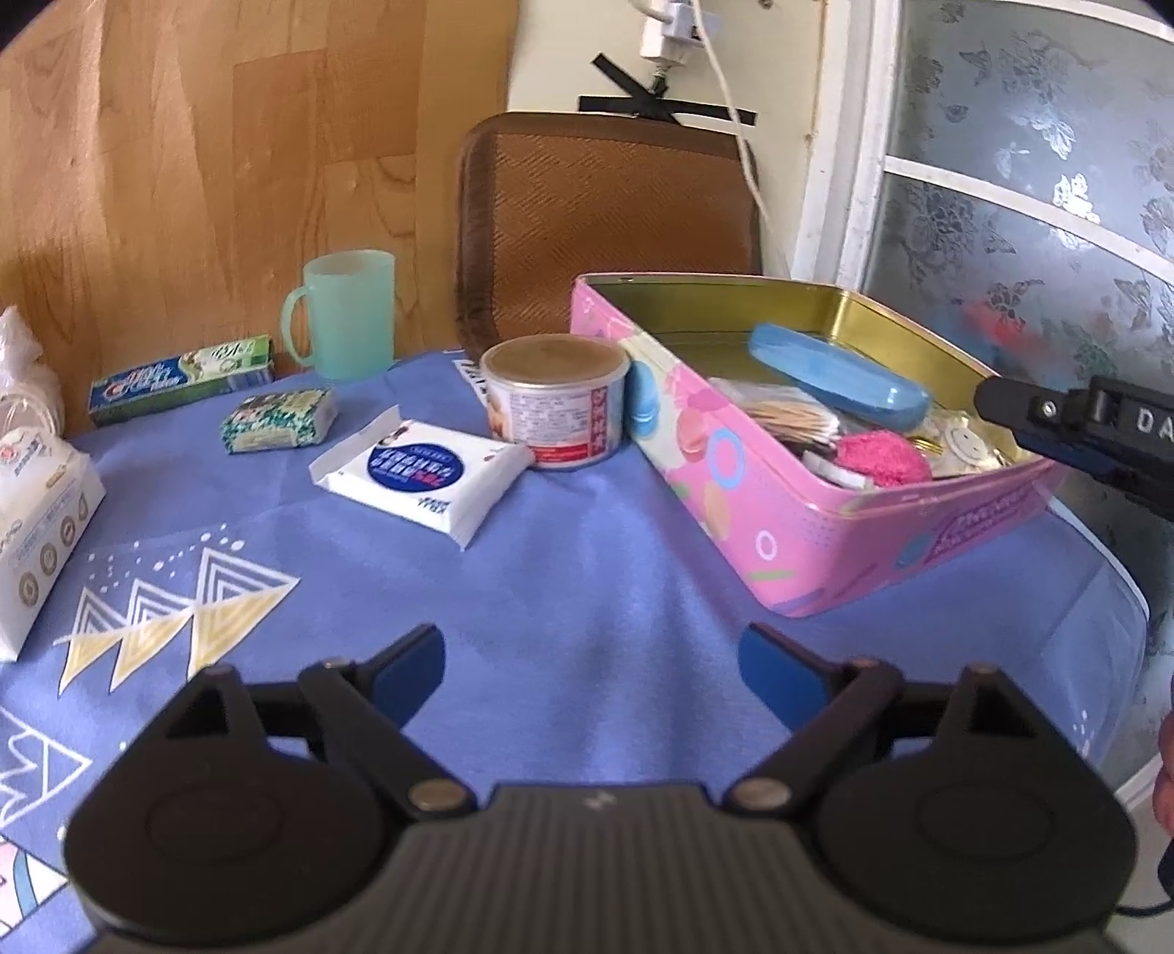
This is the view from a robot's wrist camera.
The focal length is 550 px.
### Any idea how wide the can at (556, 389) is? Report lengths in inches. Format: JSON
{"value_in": 3.0}

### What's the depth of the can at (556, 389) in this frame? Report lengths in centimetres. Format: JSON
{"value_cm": 28.0}

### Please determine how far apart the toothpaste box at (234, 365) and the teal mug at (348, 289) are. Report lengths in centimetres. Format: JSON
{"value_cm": 13.3}

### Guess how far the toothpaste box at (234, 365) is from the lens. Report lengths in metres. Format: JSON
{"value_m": 0.389}

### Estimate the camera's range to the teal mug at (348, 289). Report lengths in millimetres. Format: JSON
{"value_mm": 373}

